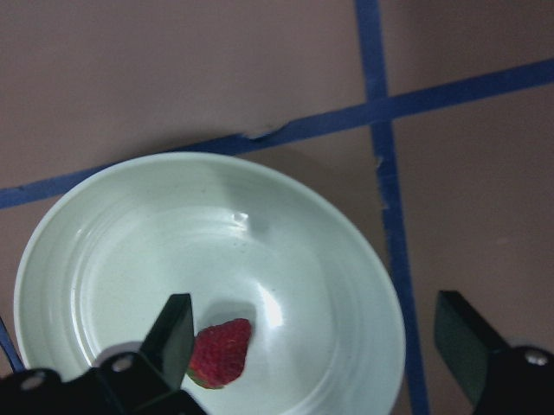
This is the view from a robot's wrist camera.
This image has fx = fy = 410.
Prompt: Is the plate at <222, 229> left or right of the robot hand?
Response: Left

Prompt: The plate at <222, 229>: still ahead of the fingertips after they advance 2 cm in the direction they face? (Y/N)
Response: Y

